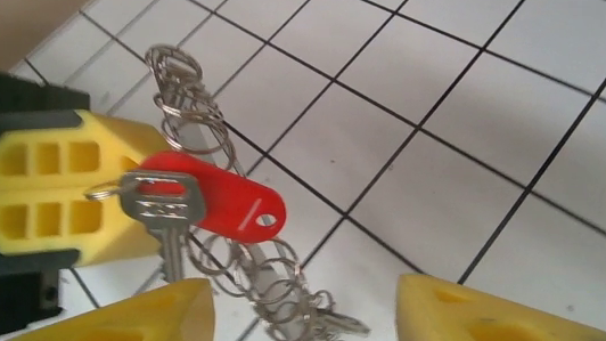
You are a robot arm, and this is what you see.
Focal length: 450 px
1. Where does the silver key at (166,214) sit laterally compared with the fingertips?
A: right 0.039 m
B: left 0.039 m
B: left 0.039 m
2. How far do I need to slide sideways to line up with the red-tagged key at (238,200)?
left 0.019 m
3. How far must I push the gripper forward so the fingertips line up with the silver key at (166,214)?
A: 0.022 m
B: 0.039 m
B: 0.039 m
